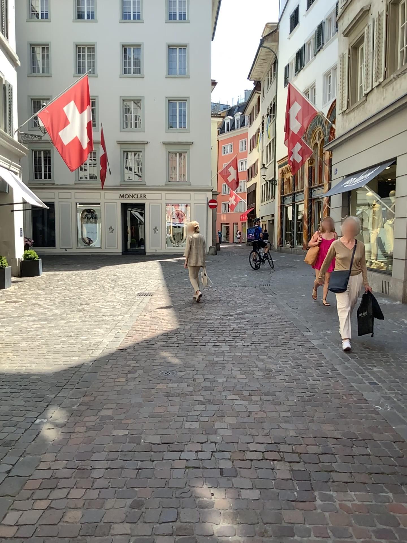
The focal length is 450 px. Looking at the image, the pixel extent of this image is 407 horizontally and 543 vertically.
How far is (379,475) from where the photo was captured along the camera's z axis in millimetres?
2814

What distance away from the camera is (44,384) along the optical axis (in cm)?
437

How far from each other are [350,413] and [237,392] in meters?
0.97

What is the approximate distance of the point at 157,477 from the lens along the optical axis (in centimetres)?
274

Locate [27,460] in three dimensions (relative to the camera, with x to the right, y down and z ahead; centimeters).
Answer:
(-117, 126, 298)

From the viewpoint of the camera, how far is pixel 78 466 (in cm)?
288

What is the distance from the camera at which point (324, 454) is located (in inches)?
120

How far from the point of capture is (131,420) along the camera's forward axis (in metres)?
3.54

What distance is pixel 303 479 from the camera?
273cm

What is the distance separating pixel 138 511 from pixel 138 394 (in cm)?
165

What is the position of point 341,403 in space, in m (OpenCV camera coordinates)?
(1.19, 1.16, 3.93)

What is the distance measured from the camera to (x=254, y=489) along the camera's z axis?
261 centimetres

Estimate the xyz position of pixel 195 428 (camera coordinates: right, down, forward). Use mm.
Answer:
(-70, 1185, 3377)

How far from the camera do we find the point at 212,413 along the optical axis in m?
3.64
